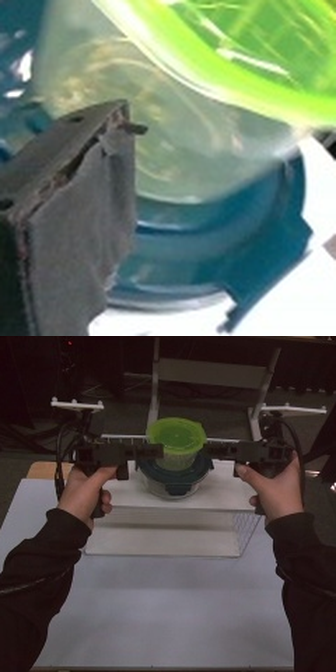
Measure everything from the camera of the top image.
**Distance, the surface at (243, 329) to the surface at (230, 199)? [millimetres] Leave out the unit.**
333

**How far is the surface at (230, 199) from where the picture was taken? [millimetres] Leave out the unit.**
191

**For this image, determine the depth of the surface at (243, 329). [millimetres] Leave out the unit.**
494

